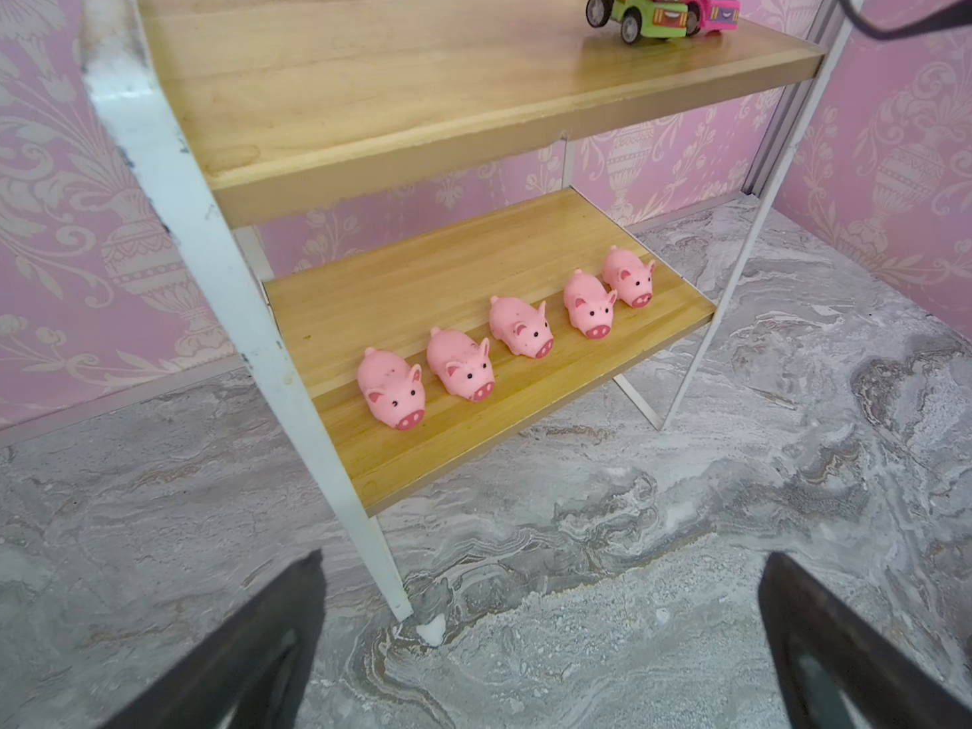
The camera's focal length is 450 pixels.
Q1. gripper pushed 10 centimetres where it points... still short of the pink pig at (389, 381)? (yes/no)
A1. yes

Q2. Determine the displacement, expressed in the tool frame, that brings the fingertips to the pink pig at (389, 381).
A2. Shift 8.6 centimetres left, 5.4 centimetres down and 15.0 centimetres forward.

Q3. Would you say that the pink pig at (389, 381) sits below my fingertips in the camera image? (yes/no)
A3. No.

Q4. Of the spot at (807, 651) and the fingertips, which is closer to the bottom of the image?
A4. The spot at (807, 651) is closer to the bottom edge than the fingertips.

